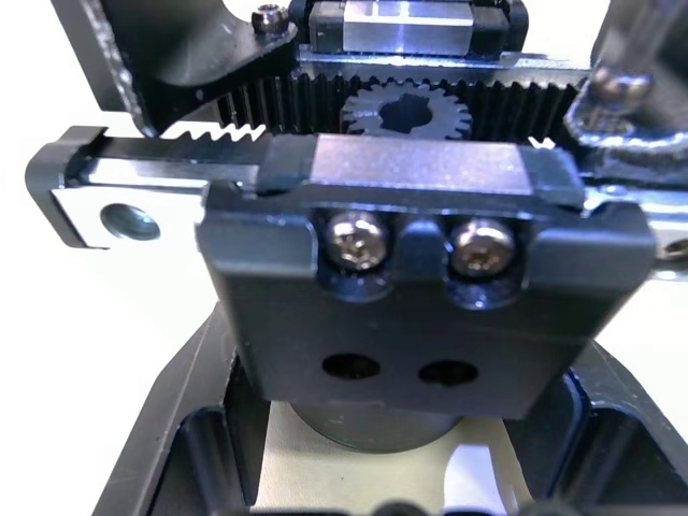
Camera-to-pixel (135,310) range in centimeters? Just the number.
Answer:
10.3
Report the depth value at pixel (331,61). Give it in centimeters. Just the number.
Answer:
6.1
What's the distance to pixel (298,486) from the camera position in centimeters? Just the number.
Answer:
8.1
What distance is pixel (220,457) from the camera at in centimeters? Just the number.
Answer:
6.0
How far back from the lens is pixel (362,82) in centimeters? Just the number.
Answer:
6.1
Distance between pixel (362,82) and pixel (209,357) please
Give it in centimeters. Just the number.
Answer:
4.7
